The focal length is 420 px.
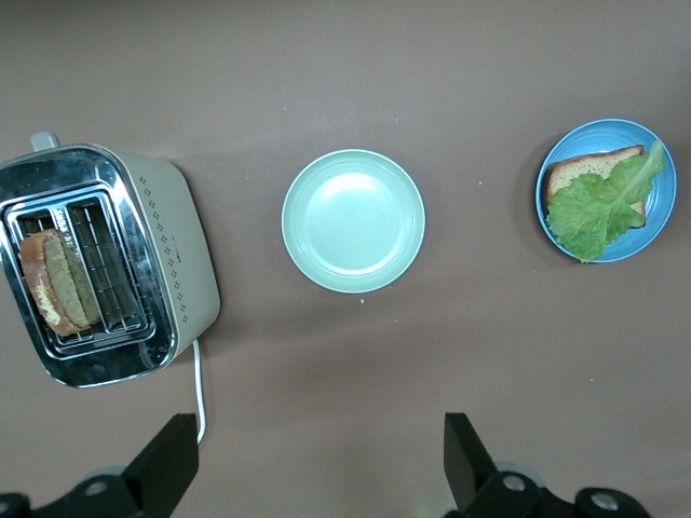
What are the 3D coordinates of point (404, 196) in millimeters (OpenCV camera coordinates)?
(77, -93, 581)

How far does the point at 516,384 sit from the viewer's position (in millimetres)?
645

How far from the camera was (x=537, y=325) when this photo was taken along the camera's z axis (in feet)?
2.071

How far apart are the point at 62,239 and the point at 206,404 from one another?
1.109 ft

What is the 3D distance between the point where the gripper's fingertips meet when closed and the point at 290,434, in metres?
0.535

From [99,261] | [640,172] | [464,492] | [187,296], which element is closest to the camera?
[464,492]

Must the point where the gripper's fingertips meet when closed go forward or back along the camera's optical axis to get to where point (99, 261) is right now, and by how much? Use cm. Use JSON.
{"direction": "forward", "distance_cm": 27.5}

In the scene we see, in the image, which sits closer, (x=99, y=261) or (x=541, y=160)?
(x=99, y=261)

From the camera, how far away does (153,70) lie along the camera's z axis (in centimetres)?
56.7

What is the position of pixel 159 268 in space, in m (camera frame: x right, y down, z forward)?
(-0.198, 0.005, 0.434)

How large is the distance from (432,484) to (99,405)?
0.537 m

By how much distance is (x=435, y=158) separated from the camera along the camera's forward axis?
59.1 cm

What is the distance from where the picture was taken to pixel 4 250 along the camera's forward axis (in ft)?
1.368

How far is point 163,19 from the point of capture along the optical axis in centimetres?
55.7

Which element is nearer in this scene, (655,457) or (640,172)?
(640,172)

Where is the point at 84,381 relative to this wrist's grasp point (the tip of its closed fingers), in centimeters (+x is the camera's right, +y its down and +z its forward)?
(-27.3, 6.4, 28.1)

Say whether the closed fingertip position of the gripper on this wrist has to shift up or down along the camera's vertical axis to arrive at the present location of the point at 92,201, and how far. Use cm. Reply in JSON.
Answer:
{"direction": "up", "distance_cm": 12.5}

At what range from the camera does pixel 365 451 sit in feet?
2.160

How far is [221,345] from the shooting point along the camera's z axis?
24.73 inches

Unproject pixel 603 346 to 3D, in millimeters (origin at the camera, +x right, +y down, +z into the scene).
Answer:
(391, 128, 638)

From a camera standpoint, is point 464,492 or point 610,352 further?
point 610,352

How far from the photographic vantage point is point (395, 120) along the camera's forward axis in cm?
58.2

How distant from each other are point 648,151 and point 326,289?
1.623 ft

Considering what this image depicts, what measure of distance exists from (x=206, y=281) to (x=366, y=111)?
0.319m

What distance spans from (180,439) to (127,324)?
1.161 ft

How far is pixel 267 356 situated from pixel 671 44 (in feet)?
2.369

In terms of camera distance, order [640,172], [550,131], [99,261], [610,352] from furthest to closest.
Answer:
1. [610,352]
2. [550,131]
3. [640,172]
4. [99,261]
